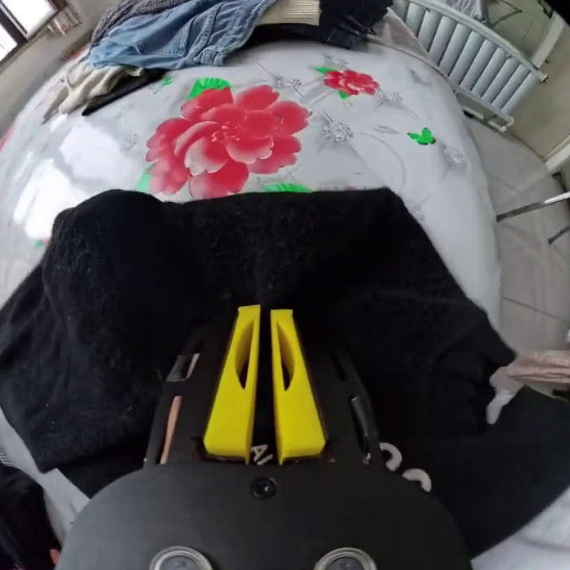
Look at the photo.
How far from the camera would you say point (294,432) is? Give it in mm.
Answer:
61 mm
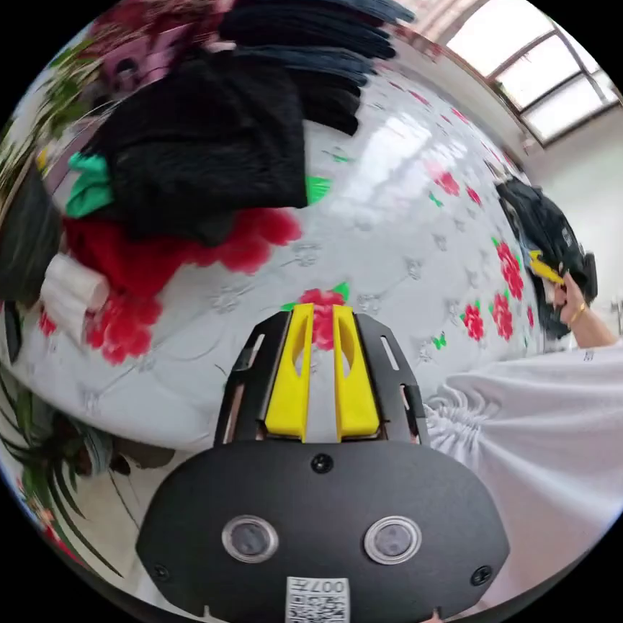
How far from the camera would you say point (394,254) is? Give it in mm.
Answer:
287 mm
